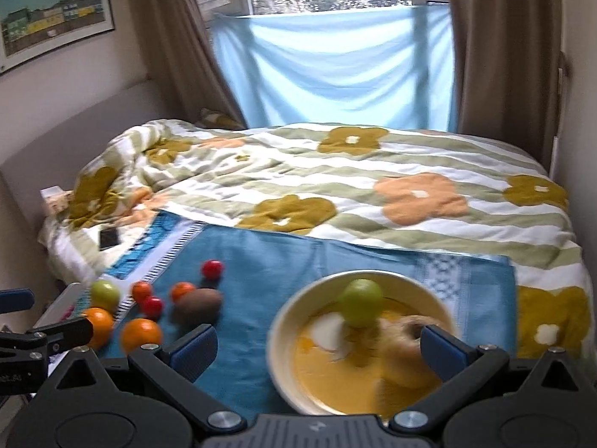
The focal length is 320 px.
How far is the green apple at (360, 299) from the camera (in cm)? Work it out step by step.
Physical size ≈ 5.3 cm
Endpoints: (360, 278), (360, 327)
Size in pixels = 327 − 278 = 49 px
Distance from the camera = focal length × physical size / size in pixels = 320 × 5.3 / 49 = 34.6 cm
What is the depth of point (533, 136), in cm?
113.3
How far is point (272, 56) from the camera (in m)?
1.483
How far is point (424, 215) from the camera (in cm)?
82.4
